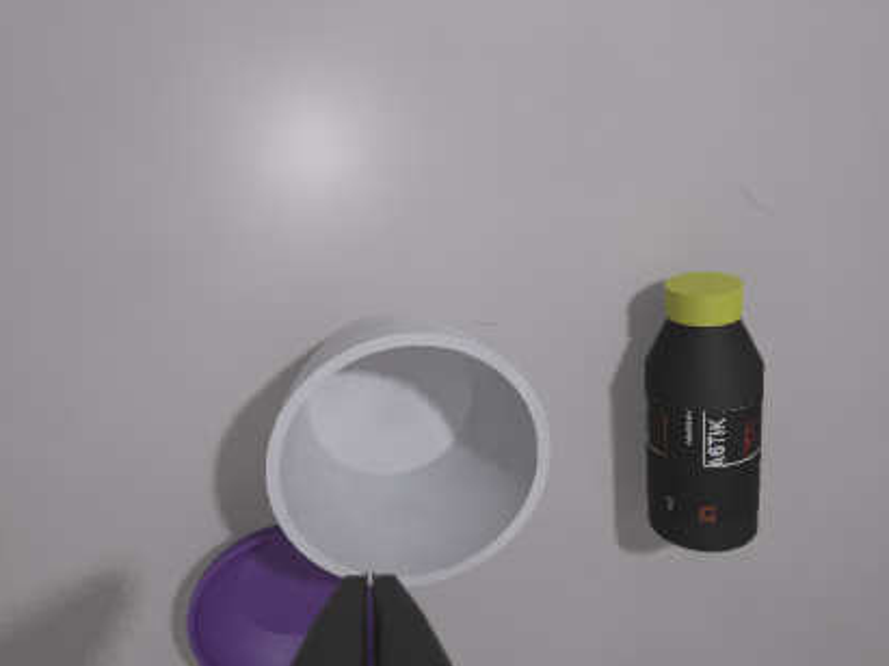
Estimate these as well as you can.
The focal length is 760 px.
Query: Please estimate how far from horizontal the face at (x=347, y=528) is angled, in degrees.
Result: 78
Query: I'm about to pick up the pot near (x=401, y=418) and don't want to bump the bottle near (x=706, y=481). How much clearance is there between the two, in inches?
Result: 2.4
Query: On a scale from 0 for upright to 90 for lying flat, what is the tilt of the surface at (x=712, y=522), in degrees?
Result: 72
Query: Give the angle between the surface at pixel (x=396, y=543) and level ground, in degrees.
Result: 79
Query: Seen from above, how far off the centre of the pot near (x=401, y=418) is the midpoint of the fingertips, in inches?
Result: 2.3
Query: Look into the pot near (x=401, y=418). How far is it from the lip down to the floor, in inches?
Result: 2.2
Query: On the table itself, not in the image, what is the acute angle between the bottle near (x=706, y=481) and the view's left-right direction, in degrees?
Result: 84
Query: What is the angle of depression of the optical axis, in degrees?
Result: 66
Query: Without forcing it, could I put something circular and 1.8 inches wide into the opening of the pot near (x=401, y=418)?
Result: Yes
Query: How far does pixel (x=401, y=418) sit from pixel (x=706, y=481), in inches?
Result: 5.2
